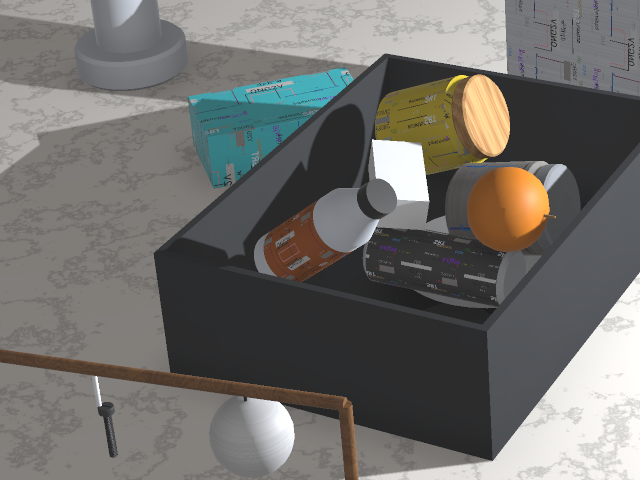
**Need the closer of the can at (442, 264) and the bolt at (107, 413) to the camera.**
The bolt.

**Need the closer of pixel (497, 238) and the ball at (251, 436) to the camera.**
The ball at (251, 436).

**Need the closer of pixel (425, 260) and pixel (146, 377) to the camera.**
Pixel (146, 377).

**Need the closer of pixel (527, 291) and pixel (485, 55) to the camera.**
Pixel (527, 291).

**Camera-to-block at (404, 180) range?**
1.74 m.

